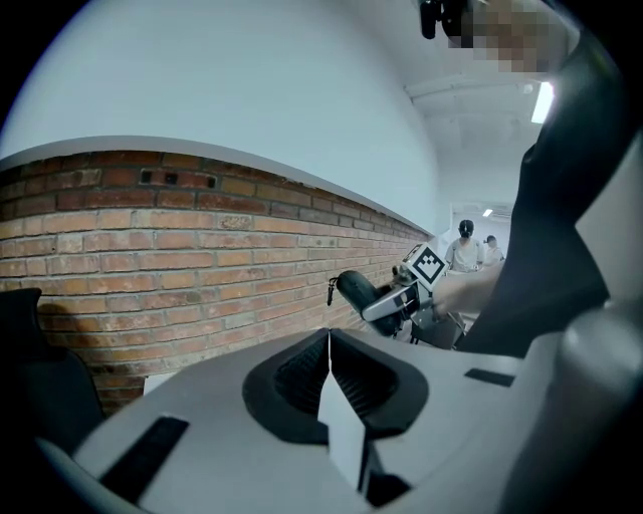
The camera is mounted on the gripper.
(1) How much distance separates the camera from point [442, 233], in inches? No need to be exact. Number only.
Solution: 93
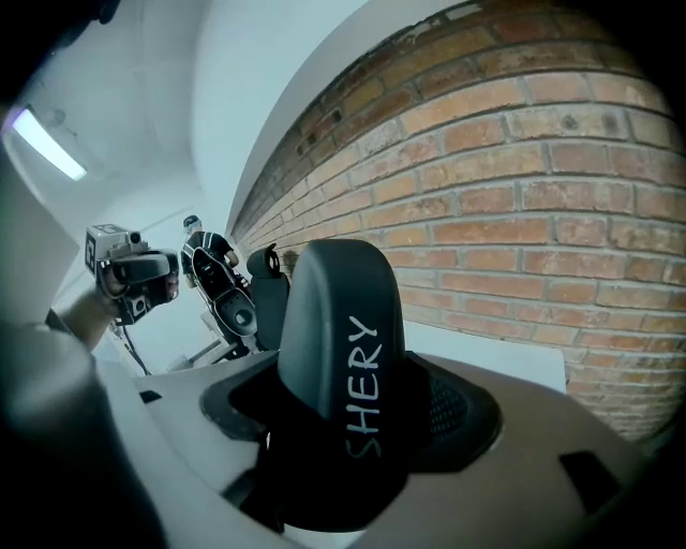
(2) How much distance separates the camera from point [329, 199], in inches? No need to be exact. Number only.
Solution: 19
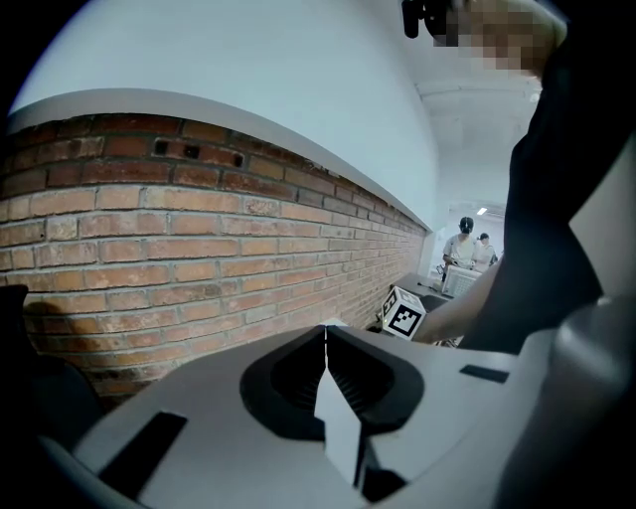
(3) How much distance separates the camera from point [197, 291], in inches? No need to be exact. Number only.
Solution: 13
